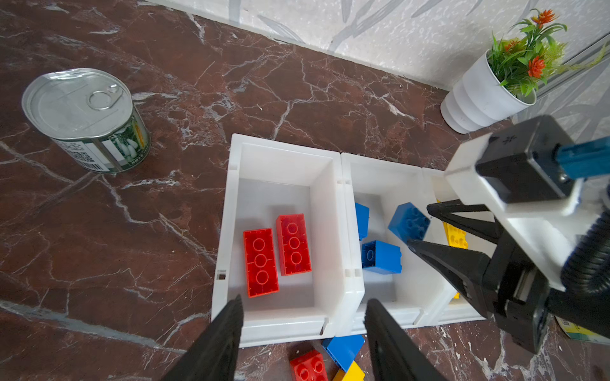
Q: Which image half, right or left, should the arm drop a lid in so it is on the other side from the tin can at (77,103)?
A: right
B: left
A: A
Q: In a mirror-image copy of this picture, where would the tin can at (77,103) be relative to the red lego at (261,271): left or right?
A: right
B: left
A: A
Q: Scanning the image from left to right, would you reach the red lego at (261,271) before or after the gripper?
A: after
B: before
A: B
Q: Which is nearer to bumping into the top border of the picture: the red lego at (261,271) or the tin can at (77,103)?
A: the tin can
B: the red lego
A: A
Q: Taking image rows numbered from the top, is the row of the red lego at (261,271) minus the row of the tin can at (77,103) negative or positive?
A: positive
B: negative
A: A
